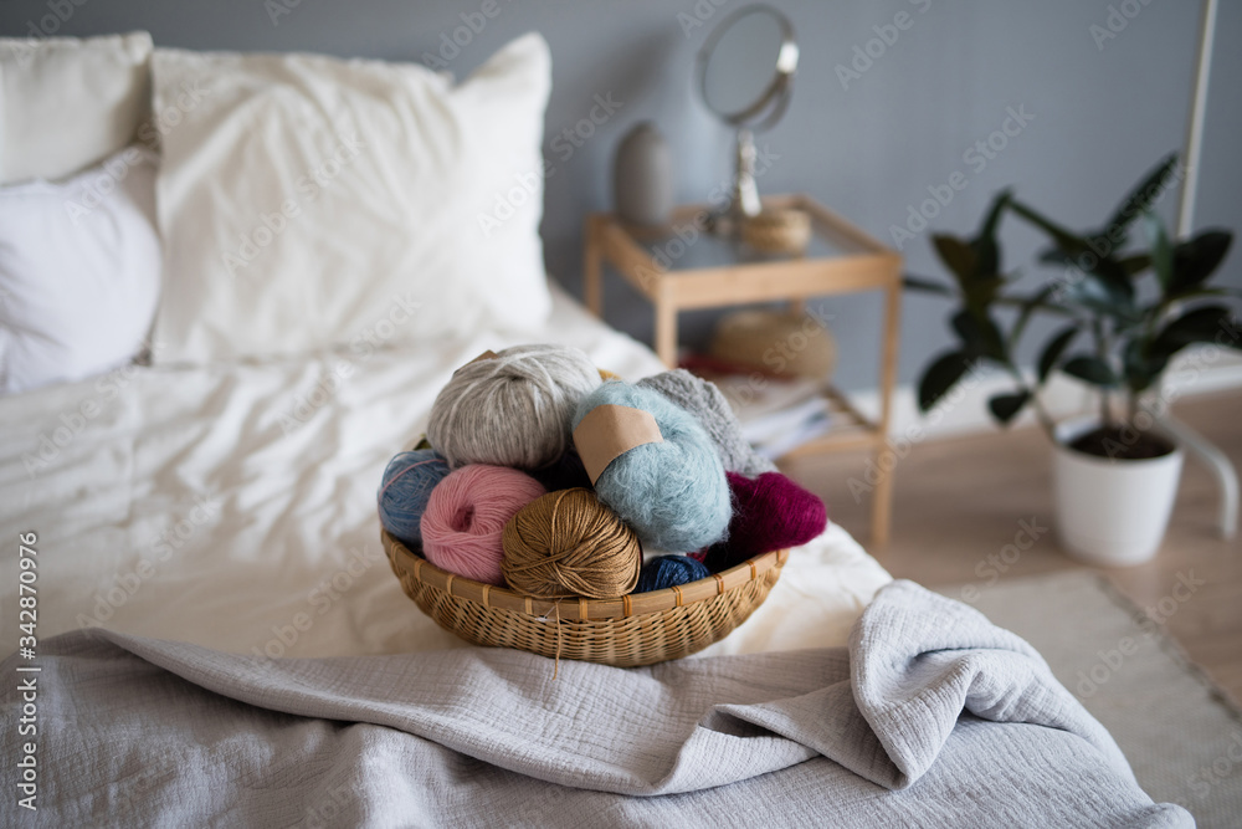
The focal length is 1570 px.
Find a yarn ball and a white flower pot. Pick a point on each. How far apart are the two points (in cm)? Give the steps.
Yarn ball: at (512, 407), depth ≈ 126.7 cm
White flower pot: at (1110, 500), depth ≈ 213.1 cm
Gap in the image plane ≈ 76.2 cm
Depth gap = 213.1 - 126.7 = 86.4 cm
Straight-line distance = √(gap in the image plane² + depth gap²) = √(76.2² + 86.4²) = 115.2 cm
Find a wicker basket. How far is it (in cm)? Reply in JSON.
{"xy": [591, 618], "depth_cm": 122.8}
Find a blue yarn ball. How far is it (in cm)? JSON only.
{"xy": [665, 475], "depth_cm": 120.8}
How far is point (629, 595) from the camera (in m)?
1.227
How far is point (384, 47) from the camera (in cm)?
210.9
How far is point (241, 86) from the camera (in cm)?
183.1
